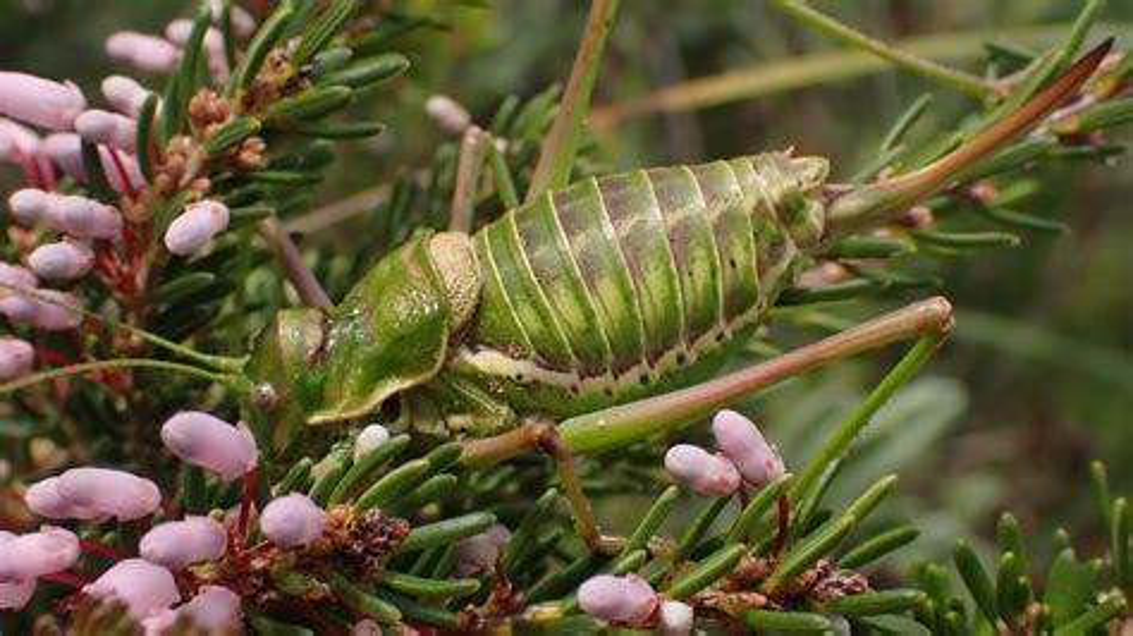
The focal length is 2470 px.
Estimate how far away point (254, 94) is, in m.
0.12
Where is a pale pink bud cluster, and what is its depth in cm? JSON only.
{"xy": [94, 496], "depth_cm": 10.7}
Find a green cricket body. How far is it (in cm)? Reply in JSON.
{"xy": [584, 290], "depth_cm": 12.6}
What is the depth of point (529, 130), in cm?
14.3
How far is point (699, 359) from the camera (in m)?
0.13
